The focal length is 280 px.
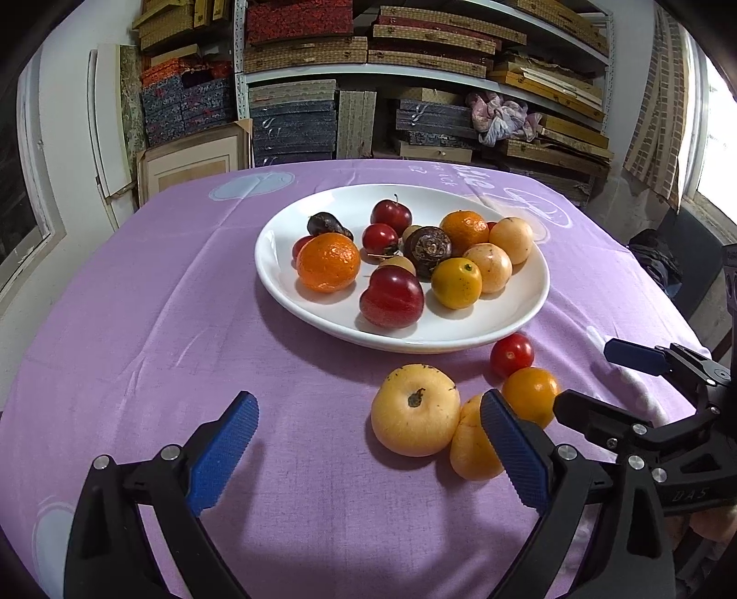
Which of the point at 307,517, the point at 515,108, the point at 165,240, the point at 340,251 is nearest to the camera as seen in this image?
the point at 307,517

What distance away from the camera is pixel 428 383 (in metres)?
0.129

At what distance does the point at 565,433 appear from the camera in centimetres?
14.1

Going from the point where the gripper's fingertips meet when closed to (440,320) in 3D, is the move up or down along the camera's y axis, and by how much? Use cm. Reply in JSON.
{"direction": "up", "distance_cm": 3.0}

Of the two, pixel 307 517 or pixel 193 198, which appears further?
pixel 193 198

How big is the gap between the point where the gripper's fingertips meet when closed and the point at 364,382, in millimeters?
43

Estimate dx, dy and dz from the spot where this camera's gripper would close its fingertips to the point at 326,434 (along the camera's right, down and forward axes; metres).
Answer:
(-0.024, 0.033, 0.017)

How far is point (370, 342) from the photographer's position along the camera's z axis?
0.150 meters

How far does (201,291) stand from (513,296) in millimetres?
277

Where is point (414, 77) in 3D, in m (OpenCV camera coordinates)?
(0.212, -1.105, 0.975)

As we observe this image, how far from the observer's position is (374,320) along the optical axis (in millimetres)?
176

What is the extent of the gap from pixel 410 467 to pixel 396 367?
67 mm

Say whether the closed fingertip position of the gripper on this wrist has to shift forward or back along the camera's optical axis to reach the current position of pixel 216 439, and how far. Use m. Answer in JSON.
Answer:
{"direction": "back", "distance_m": 0.055}

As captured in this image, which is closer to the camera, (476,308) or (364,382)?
(364,382)

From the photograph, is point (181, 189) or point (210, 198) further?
point (181, 189)

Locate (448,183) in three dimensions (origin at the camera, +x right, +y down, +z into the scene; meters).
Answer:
(0.144, -0.237, 0.465)

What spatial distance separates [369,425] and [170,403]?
0.439ft

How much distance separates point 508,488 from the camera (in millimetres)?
121

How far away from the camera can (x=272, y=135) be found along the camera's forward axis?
3.475 feet

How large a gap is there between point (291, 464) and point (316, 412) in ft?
0.115

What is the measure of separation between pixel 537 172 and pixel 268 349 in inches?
58.22

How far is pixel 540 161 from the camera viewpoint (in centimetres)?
102.8

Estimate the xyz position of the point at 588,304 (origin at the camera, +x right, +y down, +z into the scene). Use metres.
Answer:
(0.234, -0.010, 0.237)

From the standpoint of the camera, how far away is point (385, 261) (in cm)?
20.9

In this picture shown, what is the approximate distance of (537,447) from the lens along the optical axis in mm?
70

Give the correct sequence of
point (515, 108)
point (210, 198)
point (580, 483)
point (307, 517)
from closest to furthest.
point (580, 483) < point (307, 517) < point (210, 198) < point (515, 108)

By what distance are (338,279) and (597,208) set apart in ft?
6.100
